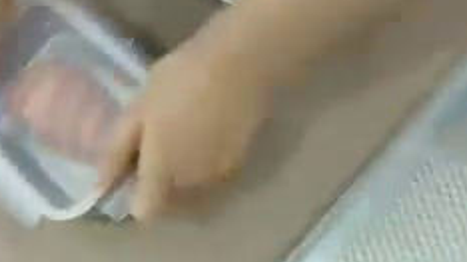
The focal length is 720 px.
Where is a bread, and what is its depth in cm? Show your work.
Location: (54, 101)
Endpoints: (45, 145), (81, 73)
Size in pixels = √((81 - 45)² + (145 - 73)²) = 80 px
Actual size ≈ 6.7 cm
Depth = focal length · actual size / size in pixels = 720 · 6.7 / 80 = 60.3 cm
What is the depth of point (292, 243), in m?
0.555
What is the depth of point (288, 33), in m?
0.441
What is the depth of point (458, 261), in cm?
53.7
